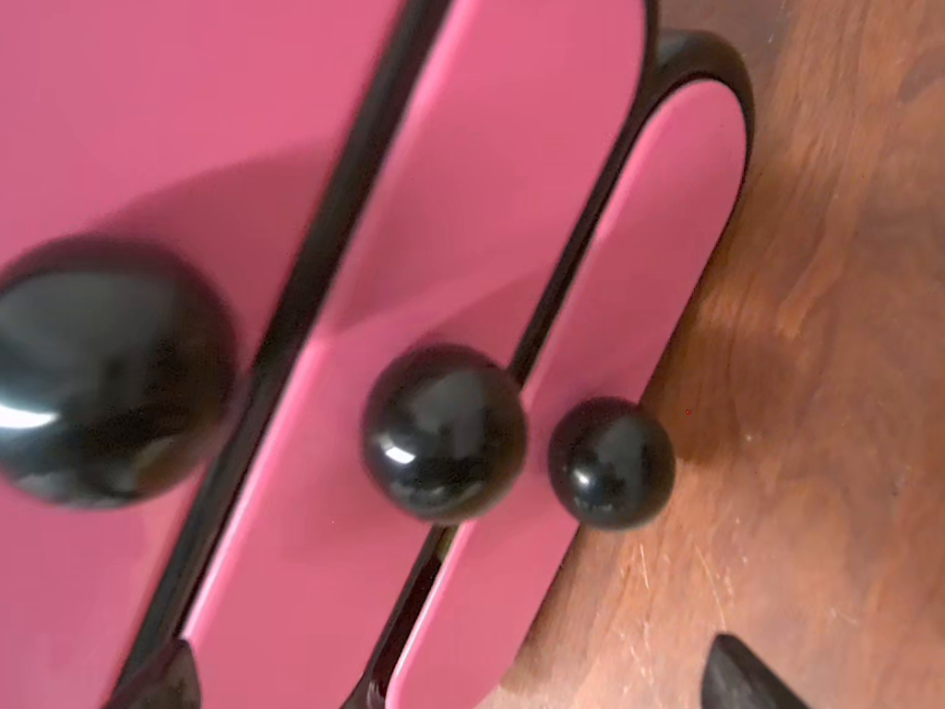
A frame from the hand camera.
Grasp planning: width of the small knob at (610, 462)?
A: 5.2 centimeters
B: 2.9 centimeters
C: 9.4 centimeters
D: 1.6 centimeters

B

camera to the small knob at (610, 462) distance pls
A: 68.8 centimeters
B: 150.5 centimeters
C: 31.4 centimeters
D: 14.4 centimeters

D

